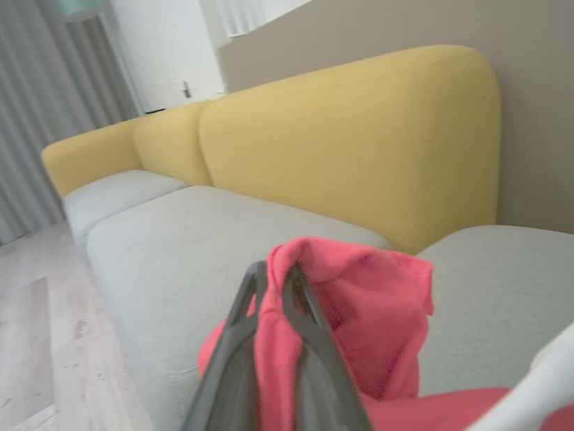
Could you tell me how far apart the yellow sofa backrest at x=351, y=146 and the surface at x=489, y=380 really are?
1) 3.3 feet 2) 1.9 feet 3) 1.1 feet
2
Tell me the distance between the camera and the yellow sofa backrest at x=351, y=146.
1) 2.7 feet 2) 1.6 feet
1
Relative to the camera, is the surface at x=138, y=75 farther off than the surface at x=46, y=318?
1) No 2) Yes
2
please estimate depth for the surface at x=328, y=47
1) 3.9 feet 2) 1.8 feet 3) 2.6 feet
1
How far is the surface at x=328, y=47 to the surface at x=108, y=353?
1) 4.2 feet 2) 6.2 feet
1
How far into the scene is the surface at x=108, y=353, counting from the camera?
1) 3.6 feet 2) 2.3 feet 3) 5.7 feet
1
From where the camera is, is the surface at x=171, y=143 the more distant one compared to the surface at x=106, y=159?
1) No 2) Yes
1
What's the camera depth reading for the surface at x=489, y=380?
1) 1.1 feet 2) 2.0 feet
1
